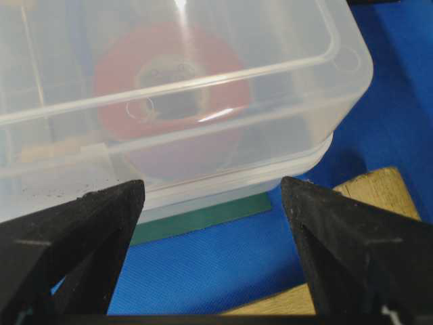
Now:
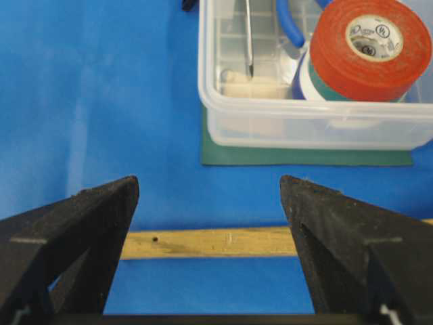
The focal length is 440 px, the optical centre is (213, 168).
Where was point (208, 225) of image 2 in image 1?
out of view
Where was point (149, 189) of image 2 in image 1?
out of view
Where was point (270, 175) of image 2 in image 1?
hidden
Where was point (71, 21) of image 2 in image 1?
out of view
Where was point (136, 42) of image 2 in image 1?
out of view
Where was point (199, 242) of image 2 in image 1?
out of view
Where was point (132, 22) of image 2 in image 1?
out of view
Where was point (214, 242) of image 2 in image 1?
out of view
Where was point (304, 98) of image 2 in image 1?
hidden
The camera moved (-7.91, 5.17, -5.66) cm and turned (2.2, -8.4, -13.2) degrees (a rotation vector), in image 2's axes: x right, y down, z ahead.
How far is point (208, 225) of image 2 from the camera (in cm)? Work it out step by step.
Match in image 1: out of view, so can't triangulate
Depth by eye ≈ 30.9 cm
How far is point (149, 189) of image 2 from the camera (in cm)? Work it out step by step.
Match in image 1: out of view, so can't triangulate
Depth by eye ≈ 31.8 cm
